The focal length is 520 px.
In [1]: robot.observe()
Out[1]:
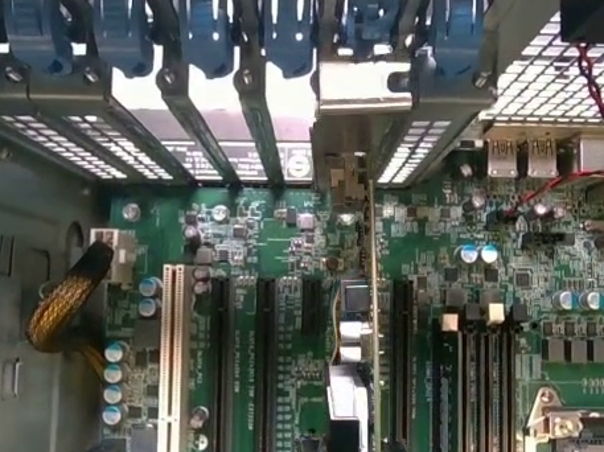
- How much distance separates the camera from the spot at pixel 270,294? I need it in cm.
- Approximately 23.6 cm.
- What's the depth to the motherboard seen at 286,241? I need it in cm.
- Somewhere near 24.3 cm.
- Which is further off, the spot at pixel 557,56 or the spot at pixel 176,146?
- the spot at pixel 176,146
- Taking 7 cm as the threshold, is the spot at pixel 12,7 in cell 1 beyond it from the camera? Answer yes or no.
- yes
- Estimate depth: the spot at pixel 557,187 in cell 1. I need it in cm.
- Its depth is about 24.1 cm.
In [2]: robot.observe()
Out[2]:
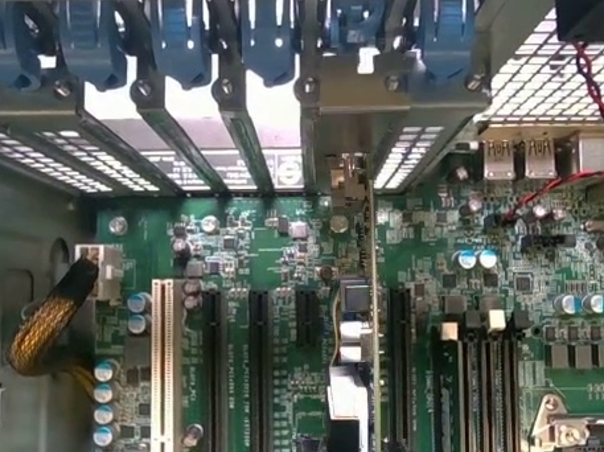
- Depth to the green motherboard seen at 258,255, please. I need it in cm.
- Estimated at 23.5 cm.
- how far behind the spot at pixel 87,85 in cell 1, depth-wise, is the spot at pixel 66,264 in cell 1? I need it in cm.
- By about 8.1 cm.
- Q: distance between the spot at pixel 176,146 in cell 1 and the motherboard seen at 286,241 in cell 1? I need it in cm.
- Just about 7.5 cm.
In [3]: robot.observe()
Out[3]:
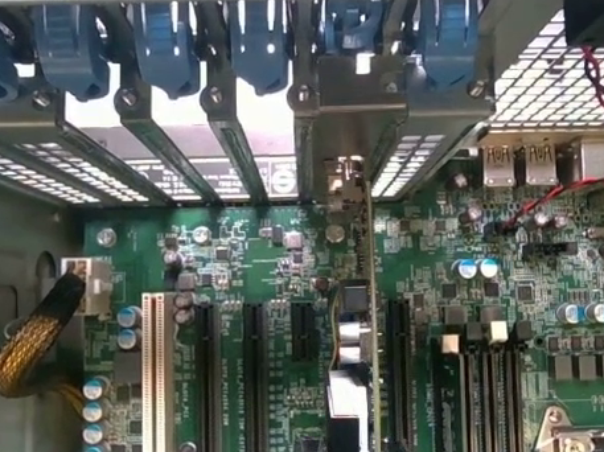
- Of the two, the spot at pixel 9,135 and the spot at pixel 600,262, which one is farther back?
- The farther one is the spot at pixel 600,262.
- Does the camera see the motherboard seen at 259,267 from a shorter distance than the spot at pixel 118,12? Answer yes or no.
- no
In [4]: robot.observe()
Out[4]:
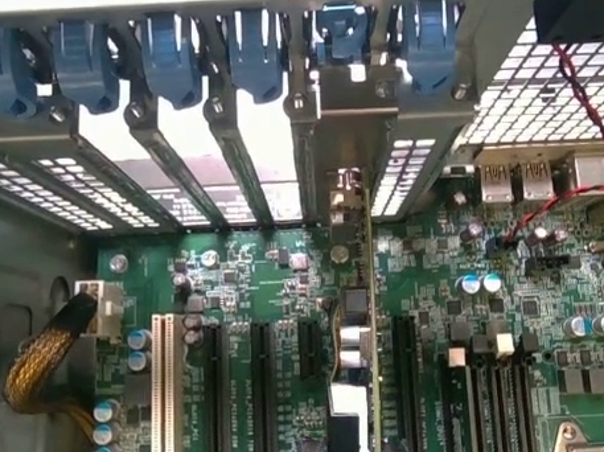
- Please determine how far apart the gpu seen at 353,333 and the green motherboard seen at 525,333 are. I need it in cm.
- Estimated: 8.6 cm.
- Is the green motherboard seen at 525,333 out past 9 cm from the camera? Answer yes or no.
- yes
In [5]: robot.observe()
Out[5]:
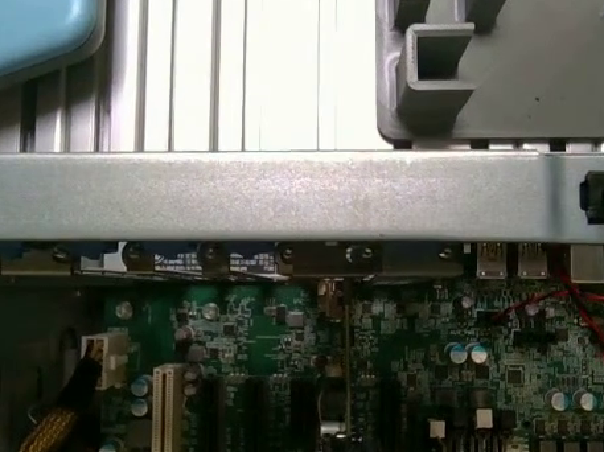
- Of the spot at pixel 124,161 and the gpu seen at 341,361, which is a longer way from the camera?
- the gpu seen at 341,361
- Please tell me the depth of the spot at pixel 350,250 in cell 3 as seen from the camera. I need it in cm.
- Depth: 22.9 cm.
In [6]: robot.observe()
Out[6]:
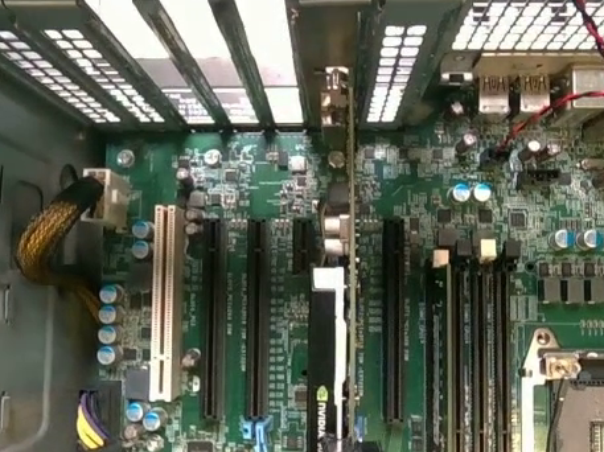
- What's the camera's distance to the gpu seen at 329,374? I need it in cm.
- The gpu seen at 329,374 sits about 16.7 cm away.
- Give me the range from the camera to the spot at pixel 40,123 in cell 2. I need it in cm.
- Roughly 13.8 cm from the viewpoint.
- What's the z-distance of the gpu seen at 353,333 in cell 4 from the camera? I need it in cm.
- Its depth is about 16.5 cm.
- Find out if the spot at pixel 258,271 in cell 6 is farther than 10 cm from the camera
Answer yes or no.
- yes
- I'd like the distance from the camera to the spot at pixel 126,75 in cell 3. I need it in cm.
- I'd estimate 12.2 cm.
